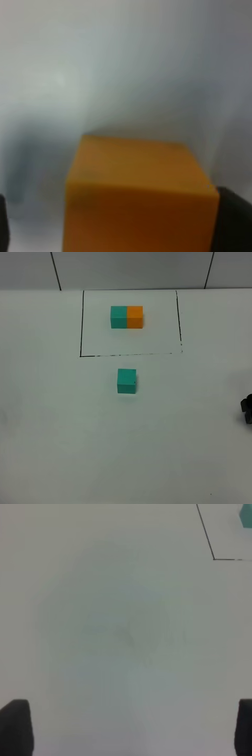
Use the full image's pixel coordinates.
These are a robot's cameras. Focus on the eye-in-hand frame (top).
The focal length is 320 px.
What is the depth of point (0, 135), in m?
0.12
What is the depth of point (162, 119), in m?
0.12
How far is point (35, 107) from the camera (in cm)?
11.5
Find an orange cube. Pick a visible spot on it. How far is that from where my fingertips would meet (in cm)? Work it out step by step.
Where the fingertips would meet: at (99, 206), depth ≈ 12.0 cm
Orange cube: at (138, 189), depth ≈ 8.8 cm
Forward = object depth - fingertip depth = 8.8 - 12.0 = -3.2 cm
Right of the fingertips ≈ 1.0 cm
Down from the fingertips ≈ -1.2 cm
Distance = sqrt(forward^2 + right^2 + down^2) = sqrt((-3.2)^2 + 1.0^2 + (-1.2)^2) = 3.6 cm
